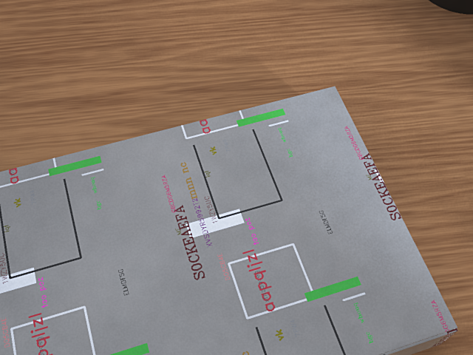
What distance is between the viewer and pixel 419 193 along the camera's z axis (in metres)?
0.303

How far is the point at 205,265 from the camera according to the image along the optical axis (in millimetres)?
256

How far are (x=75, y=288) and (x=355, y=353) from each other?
0.118m

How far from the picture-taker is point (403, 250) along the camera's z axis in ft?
0.857

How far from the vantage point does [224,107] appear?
1.071ft

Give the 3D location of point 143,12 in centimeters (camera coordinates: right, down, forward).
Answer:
(-5.6, -9.9, 36.0)

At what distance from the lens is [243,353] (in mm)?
238

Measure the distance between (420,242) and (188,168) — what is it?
118 millimetres

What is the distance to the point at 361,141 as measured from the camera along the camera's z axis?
0.289 meters

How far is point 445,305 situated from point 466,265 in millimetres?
43

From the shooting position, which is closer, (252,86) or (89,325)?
(89,325)

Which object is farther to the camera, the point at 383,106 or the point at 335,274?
the point at 383,106

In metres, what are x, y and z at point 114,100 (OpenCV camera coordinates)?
(-0.067, -0.042, 0.327)

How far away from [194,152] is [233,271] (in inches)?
2.45

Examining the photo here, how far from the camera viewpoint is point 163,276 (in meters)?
0.253

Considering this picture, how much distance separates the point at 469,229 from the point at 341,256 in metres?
0.077

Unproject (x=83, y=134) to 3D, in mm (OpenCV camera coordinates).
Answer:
(-81, -23, 316)

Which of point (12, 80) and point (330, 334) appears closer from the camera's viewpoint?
point (330, 334)

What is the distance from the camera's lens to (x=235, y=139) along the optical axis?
288 millimetres

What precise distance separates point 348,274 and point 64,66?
0.649ft

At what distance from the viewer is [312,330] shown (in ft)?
0.797
